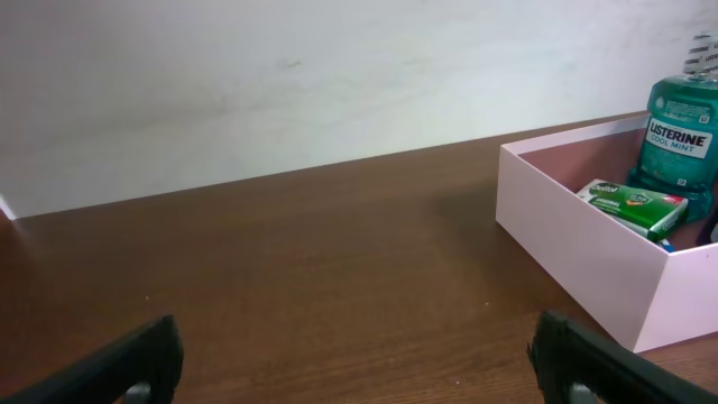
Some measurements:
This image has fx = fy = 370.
Query: Tell me how far it is between the container at (583,253) and the spot at (101,337).
Result: 43.8 cm
Query: How far does the spot at (419,293) sit from the spot at (245,76)?
Result: 41.9 cm
Query: Guess how far the container at (583,253) is from the lens.
Result: 28.8 cm
Query: From where the camera stands, is the spot at (301,51) or the spot at (419,293) closer?
Result: The spot at (419,293)
Query: How far away from the viewer does the spot at (101,337) sit?
Result: 34.4 cm
Query: I want to know how far the spot at (301,51) is from the spot at (116,327).
Result: 42.4 cm
Query: Camera-to-spot at (116,327) range?
Result: 35.3 cm
